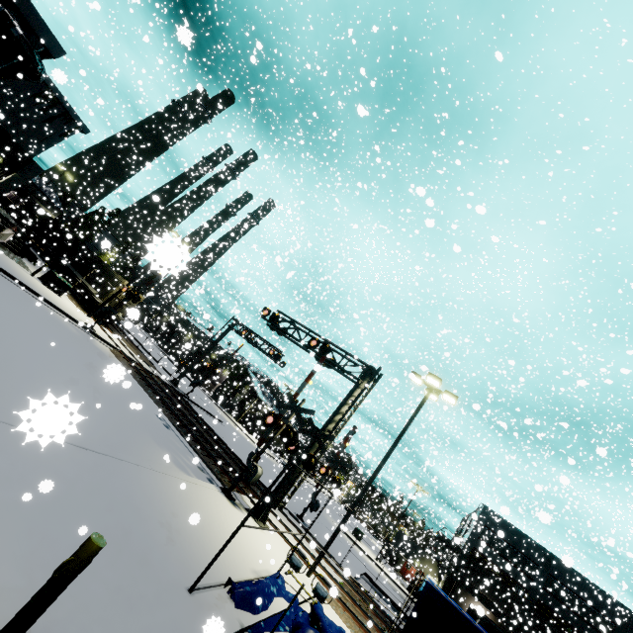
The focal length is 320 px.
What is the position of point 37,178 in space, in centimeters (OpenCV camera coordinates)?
(-6996, -3455, 7925)

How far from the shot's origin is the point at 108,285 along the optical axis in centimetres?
2881

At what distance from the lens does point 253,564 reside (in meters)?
9.60

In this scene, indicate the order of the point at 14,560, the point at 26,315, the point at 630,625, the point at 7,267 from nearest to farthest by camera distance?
the point at 14,560
the point at 26,315
the point at 7,267
the point at 630,625

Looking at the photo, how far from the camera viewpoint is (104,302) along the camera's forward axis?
85.0ft

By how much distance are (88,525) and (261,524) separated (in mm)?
9725

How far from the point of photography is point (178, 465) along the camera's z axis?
13.0 meters

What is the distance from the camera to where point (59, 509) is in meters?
5.36

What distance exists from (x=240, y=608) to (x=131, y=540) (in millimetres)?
3007

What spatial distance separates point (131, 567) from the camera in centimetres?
551

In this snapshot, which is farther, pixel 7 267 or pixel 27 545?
pixel 7 267

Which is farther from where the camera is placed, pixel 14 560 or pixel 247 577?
pixel 247 577

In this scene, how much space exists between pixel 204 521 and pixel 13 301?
13.6 meters

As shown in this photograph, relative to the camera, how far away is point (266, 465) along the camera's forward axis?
36719 millimetres

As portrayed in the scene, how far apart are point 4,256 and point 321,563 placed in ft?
86.5

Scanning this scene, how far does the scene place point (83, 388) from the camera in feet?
39.5

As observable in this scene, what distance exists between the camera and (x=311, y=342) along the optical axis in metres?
17.8

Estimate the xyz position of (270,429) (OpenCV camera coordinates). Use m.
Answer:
(-2.14, 5.28, 14.75)

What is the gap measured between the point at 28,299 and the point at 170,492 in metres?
14.8

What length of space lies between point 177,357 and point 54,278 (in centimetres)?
4387

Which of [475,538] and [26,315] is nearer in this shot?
[26,315]

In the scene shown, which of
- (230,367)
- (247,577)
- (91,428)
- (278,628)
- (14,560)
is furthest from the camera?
(230,367)

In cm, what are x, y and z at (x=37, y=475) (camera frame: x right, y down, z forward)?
(-498, 283, 564)
